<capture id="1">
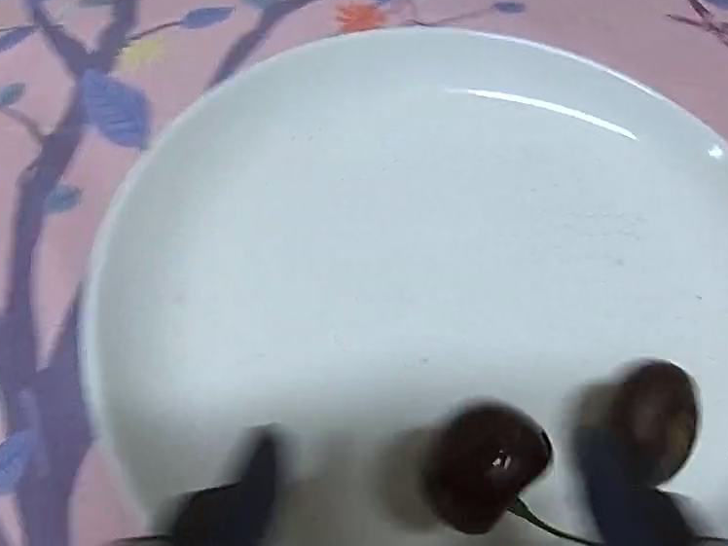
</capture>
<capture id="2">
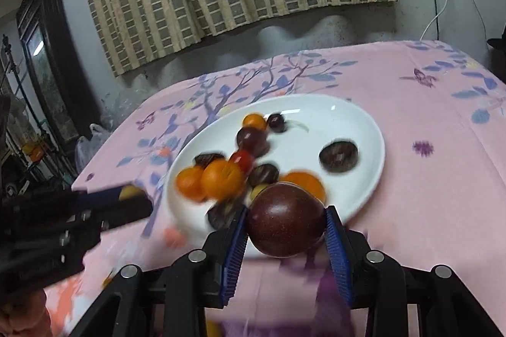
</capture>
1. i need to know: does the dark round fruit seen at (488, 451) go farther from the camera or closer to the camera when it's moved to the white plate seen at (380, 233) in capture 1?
farther
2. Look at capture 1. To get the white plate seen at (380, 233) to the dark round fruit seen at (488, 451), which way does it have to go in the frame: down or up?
down
